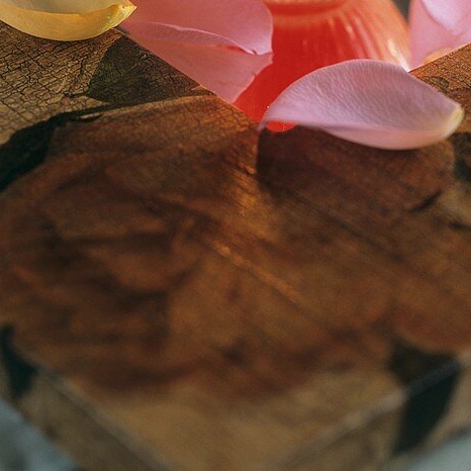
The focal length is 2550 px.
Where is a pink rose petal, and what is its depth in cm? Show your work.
Location: (368, 105)
Endpoints: (277, 96), (462, 116)
Span in pixels = √((462 − 277)² + (116 − 96)²) = 186 px
Physical span ≈ 3.6 cm
Depth = focal length × physical span ÷ span in pixels = 2550 × 3.6 ÷ 186 = 49.4 cm
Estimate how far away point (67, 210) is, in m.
0.48
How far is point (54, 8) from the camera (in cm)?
53.4
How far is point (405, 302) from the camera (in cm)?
46.2
